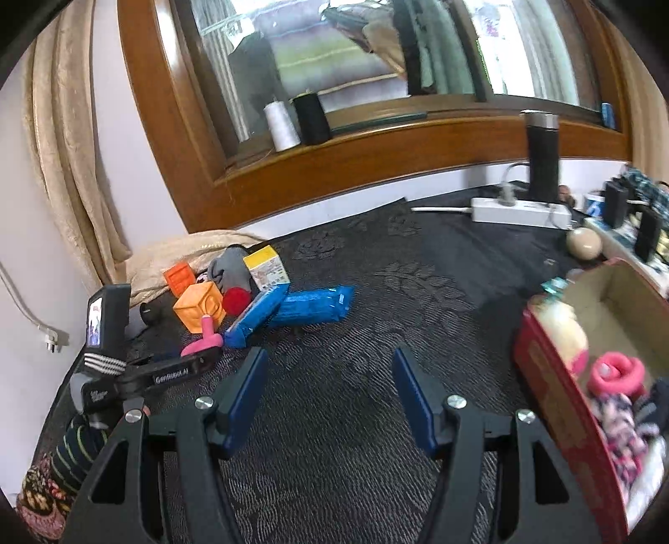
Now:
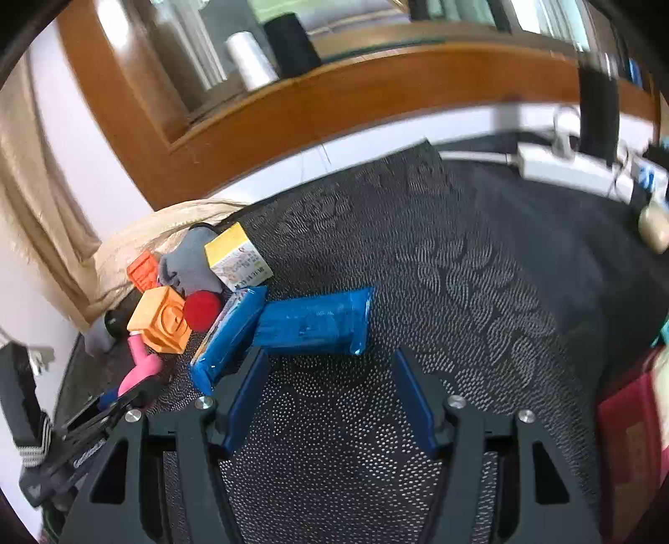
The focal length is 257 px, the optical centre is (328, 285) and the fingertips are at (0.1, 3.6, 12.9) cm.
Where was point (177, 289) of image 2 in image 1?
[218, 285]
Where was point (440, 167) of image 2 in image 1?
[411, 217]
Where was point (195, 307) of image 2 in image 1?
[231, 298]
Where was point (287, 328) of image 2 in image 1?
[302, 305]
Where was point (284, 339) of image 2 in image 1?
[300, 311]
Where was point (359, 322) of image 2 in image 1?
[346, 300]
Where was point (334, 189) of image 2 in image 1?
[335, 232]
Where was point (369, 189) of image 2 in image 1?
[359, 232]
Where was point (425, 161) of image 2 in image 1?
[401, 213]
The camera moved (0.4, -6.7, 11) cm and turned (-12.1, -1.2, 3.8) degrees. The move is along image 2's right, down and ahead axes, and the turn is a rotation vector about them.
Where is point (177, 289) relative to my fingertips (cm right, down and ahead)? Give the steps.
Same point in image 1: (218, 285)
Lens distortion: large, but it has little effect on this depth
Without the rotation = (218, 285) rotated by (12.1, 1.2, -3.8) degrees = (221, 237)
Shift in y = 237 − 289 = -52 px
Pixels from centre = 237 − 285 = -48 px
Depth = (focal length × move down − pixels from centre × move ahead) ÷ shift = (257 × (-6.7) − (-48) × 11) ÷ (-52) = (-1721.9 − (-528)) ÷ (-52) = -1193.9 ÷ (-52) = 23.0 cm
Right of the camera ≈ -15.5 cm
Down from the camera ≈ 0.4 cm
Offset = (right, down, depth) − fingertips = (-15.5, 0.4, 23.0) − (0.1, 3.6, 12.9) = (-15.6, -3.2, 10.1) cm
Between the fingers? no
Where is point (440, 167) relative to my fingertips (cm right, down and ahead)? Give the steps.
Same point in image 1: (411, 217)
Lens distortion: too large to triangulate
Depth ≈ 26.4 cm
Right of the camera ≈ 13.4 cm
Down from the camera ≈ -14.2 cm
Offset = (right, down, depth) − fingertips = (13.4, -14.2, 26.4) − (0.1, 3.6, 12.9) = (13.3, -17.8, 13.5) cm
Between the fingers? no
